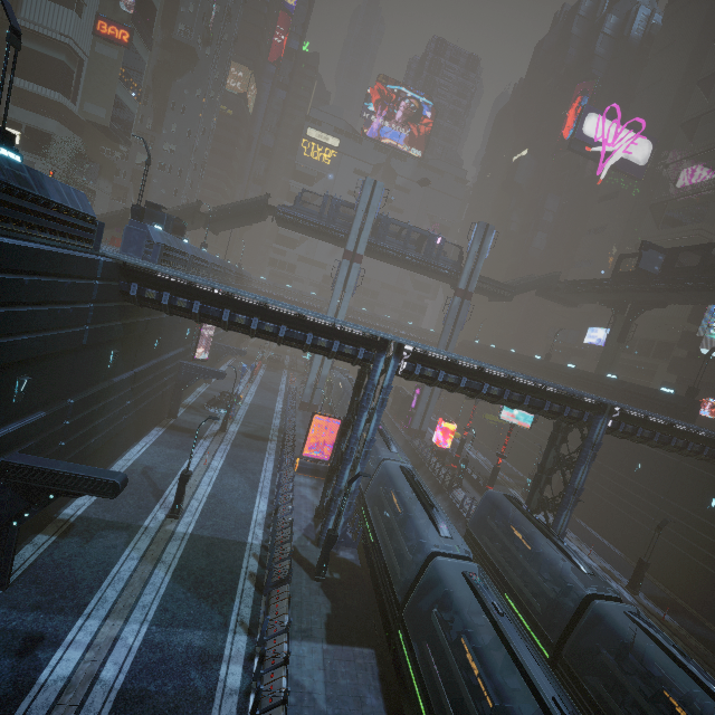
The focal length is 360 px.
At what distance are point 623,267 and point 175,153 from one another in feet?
236

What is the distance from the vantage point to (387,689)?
42.9 feet

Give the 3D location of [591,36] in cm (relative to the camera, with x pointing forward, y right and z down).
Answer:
(7238, 4738, -6502)

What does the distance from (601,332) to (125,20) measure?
72.5 meters

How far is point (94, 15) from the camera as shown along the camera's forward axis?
1441 inches

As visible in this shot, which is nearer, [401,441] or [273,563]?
[273,563]

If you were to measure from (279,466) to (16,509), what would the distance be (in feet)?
51.0

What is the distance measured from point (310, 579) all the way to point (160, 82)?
7233 centimetres

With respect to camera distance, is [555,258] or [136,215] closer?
[136,215]

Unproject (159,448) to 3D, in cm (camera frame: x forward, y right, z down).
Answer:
(2461, -1365, 627)

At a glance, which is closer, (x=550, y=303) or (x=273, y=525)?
(x=273, y=525)

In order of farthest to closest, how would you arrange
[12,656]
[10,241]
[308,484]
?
[308,484] > [12,656] > [10,241]

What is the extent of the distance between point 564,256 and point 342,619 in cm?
7897

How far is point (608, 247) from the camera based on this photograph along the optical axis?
5988 cm

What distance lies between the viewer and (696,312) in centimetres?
3978

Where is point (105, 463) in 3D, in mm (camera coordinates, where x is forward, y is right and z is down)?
(20375, -14358, 6017)

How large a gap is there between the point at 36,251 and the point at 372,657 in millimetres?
18436

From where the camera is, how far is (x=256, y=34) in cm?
7769

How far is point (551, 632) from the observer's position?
632 inches

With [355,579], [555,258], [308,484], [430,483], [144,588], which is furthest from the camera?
[555,258]

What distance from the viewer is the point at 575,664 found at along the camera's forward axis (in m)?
14.6

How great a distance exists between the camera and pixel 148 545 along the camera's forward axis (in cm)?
1627

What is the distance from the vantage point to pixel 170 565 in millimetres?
15531
